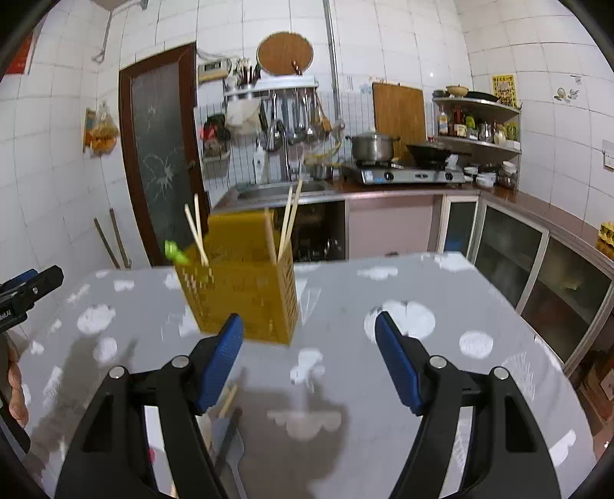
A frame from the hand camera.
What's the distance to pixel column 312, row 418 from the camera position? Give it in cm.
21 cm
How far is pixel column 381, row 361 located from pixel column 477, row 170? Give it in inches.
76 in
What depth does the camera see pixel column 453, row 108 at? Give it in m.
1.31 m
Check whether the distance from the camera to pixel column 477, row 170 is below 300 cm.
Yes
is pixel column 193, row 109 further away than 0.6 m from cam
Yes
